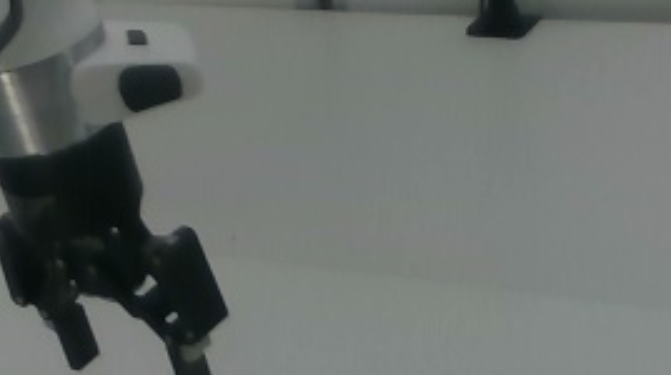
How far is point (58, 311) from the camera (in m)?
0.908
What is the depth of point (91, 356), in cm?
93.5
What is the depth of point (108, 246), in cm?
83.3
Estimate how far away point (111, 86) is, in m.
0.778
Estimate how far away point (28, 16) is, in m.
0.747
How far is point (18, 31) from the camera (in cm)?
74.6
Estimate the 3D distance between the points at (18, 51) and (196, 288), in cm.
16.1
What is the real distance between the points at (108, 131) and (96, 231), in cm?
5.4
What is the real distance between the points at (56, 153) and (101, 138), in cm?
2.6
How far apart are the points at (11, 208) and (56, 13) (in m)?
0.117
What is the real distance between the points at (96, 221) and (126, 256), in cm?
2.8
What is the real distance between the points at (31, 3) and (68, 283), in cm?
18.7
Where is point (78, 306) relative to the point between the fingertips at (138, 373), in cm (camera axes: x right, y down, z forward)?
-3.8, -4.1, 1.2
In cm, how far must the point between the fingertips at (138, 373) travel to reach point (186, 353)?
6.2
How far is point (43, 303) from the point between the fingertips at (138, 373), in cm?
7.0
